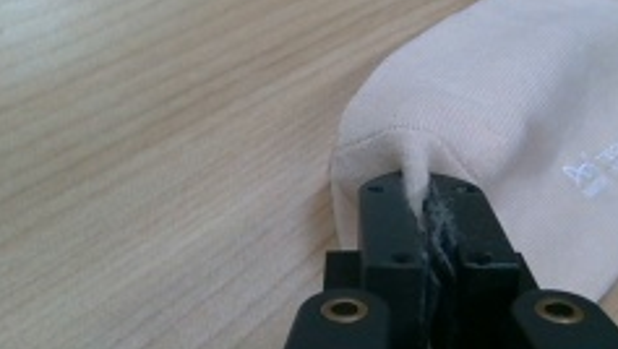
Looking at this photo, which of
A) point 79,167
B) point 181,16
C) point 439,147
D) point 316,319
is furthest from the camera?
point 181,16

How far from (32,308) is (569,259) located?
110 millimetres

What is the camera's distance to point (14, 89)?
0.135 metres

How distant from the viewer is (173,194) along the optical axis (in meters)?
0.127

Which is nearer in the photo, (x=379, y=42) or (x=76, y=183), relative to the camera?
(x=76, y=183)

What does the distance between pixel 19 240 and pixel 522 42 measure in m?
0.123

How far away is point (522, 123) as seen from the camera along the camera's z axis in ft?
0.380

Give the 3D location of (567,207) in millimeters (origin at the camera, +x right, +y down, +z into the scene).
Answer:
(60, 8, 127)

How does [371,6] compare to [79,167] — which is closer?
[79,167]

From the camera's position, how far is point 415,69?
128mm

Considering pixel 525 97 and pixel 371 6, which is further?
pixel 371 6

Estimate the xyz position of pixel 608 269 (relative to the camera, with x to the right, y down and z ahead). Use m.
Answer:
(0.068, 0.022, 0.122)

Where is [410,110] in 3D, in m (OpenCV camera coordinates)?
(0.021, -0.013, 0.115)

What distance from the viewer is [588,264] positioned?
0.394 feet

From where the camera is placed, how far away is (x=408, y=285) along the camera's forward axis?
0.076 metres

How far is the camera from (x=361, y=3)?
0.560 ft

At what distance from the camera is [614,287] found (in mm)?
126

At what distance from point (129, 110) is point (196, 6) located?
0.039 metres

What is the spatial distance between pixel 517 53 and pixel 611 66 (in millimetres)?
41

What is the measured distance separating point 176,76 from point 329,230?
0.180 ft

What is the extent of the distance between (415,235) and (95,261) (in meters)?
0.067

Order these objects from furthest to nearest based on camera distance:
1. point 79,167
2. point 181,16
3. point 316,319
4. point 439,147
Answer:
point 181,16 → point 79,167 → point 439,147 → point 316,319

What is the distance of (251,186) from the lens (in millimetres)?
131
